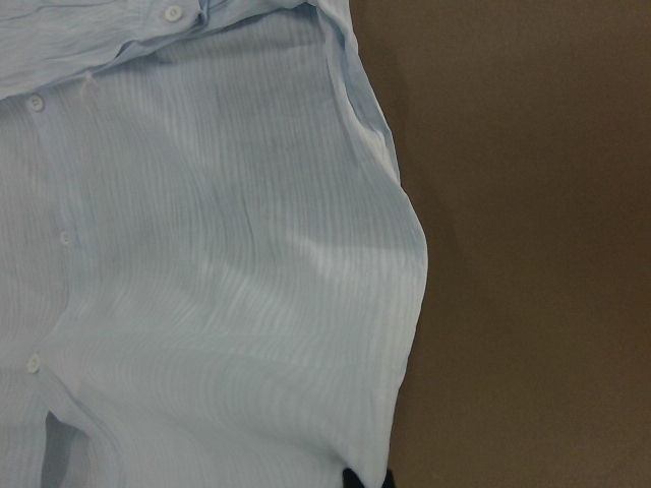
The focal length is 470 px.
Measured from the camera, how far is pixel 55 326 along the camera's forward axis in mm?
366

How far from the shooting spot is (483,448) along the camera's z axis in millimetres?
291

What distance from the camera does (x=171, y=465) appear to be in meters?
0.310

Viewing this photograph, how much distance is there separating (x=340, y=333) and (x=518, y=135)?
165mm

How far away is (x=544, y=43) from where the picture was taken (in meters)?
0.283

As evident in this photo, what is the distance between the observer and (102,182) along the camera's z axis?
35.3 cm

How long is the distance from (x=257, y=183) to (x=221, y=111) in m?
0.058

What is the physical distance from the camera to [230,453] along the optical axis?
0.942 feet

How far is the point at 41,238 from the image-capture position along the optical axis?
0.366 metres

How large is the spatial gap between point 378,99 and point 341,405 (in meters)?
0.191

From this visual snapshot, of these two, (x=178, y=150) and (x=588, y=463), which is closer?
(x=588, y=463)

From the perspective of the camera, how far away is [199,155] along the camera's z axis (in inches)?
13.08

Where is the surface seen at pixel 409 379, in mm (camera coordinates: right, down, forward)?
(53, 88, 301)

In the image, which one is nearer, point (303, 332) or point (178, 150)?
point (303, 332)

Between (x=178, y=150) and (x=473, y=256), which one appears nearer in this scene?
(x=473, y=256)

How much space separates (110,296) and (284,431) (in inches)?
7.15

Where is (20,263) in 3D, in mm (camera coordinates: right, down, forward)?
(-242, 17, 371)

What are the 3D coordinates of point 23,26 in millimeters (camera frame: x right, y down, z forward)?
(-238, -170, 368)

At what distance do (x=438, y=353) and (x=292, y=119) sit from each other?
0.591 ft

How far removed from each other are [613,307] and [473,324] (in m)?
0.080

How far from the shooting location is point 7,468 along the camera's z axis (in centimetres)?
37.6
